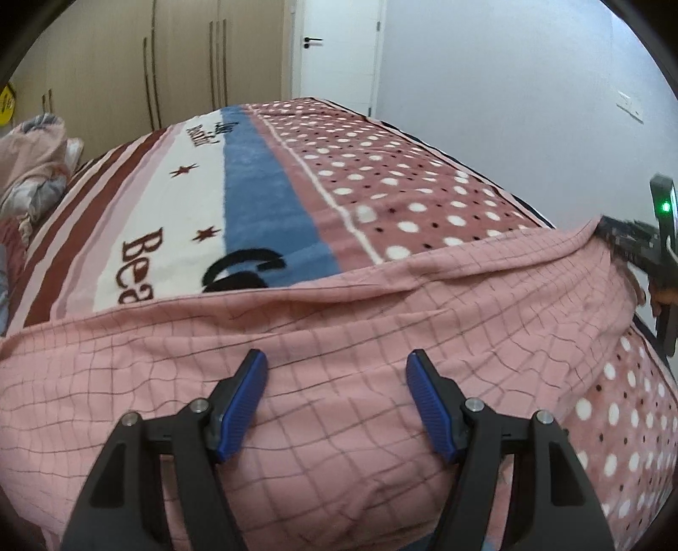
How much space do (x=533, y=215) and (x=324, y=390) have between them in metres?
0.360

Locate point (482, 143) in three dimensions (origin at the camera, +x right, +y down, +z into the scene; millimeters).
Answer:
(958, -941, 1326)

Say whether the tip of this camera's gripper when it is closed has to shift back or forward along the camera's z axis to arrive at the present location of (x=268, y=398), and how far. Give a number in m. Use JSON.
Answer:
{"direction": "back", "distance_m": 0.024}

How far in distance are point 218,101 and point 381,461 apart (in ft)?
6.028

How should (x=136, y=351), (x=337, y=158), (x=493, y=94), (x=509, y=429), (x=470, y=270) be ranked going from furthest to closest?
(x=493, y=94) > (x=337, y=158) > (x=470, y=270) > (x=136, y=351) > (x=509, y=429)

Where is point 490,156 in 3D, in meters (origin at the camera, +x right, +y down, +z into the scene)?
(0.993, -0.839, 1.314)

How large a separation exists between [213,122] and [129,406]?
0.779m

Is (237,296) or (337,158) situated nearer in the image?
(237,296)

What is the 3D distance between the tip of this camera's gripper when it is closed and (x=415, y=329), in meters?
0.045

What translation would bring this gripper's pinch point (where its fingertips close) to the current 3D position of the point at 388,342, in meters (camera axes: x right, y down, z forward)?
(0.027, -0.005, 0.001)

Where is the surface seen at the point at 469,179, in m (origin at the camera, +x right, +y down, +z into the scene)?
(0.196, -0.158, 0.326)

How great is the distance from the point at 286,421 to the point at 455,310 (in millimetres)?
110

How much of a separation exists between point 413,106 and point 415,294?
227.4 cm

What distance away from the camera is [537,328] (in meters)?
0.138

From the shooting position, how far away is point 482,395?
0.346 ft

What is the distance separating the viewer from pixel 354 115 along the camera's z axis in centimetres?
56.8

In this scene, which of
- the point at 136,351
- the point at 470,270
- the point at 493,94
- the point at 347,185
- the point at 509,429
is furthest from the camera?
the point at 493,94

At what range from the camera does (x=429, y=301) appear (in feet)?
0.496

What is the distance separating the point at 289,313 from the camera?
140mm

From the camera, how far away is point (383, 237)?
21.1 centimetres

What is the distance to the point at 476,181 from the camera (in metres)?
0.326

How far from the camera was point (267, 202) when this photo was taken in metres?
0.249

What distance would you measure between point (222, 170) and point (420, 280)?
313 millimetres

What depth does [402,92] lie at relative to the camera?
69.84 inches

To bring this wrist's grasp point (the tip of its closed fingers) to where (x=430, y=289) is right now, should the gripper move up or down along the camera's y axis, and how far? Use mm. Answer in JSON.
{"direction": "up", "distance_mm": 33}

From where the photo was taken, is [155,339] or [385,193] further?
[385,193]

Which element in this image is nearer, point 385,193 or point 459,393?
point 459,393
